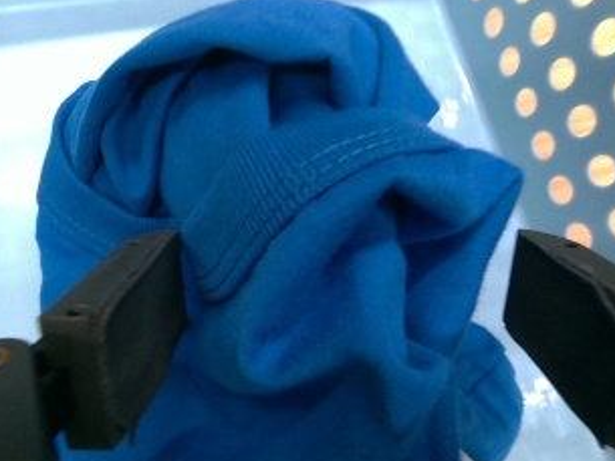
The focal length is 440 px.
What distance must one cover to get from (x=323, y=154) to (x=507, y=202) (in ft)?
0.108

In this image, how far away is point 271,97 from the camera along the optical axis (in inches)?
3.03

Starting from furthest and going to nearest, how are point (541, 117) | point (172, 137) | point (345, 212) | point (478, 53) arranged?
point (478, 53), point (541, 117), point (172, 137), point (345, 212)

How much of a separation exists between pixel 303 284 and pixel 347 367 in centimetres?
1.3

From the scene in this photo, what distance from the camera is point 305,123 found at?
0.070 m

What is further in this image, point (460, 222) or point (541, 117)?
point (541, 117)

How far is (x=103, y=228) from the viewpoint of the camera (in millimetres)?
100

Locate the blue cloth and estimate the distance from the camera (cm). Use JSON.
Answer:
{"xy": [285, 242], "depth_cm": 6.1}

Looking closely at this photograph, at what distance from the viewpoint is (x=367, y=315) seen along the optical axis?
6.1 cm

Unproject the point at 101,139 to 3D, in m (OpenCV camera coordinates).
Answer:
(-0.046, -0.020, 0.097)

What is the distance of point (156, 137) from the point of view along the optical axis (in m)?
0.094

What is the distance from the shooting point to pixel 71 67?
145 mm

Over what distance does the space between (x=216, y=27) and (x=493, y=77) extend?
4.37 inches

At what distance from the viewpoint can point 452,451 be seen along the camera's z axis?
0.209ft

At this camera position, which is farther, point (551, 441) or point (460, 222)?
point (551, 441)

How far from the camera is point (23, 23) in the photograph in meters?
0.145

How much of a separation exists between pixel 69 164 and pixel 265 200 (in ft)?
0.226

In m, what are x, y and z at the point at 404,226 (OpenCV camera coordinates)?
(0.016, -0.001, 0.074)
